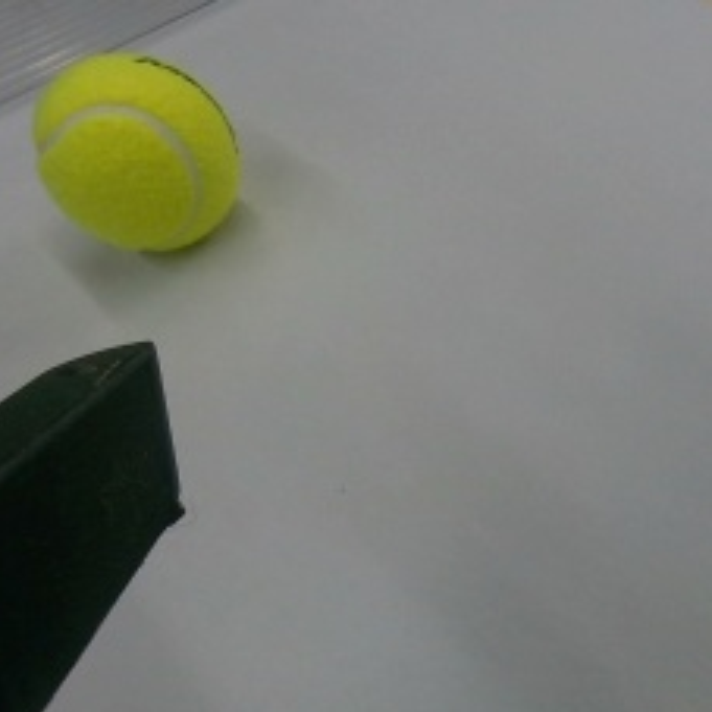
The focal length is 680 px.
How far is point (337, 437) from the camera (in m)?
0.208
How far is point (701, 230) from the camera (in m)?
0.247
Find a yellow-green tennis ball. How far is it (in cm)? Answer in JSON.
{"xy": [130, 127], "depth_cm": 21.1}
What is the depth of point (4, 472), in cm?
6.0
